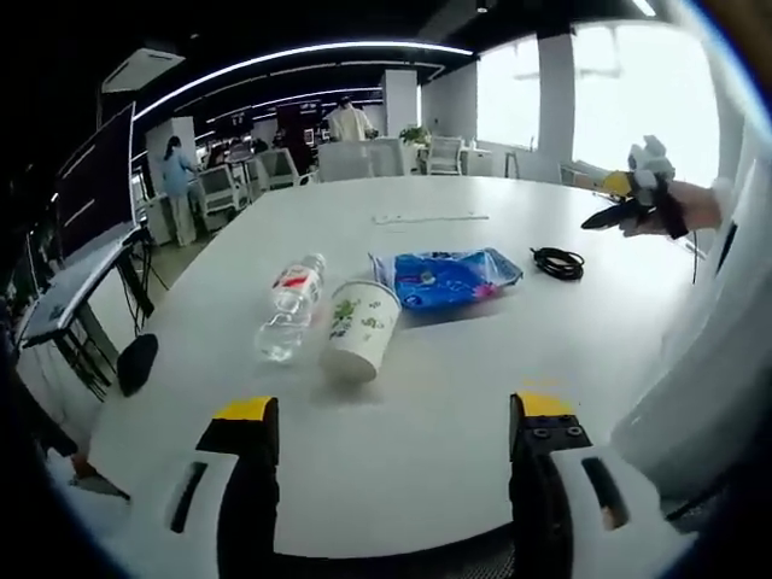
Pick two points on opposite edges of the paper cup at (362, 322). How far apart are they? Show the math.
Actual size: about 10.1 cm
Edge pixels: (350, 383), (371, 280)
Size in pixels = sqrt((371 - 350)^2 + (383 - 280)^2) = 105 px
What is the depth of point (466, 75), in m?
3.56
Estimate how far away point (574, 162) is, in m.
2.06
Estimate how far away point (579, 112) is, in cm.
172.3
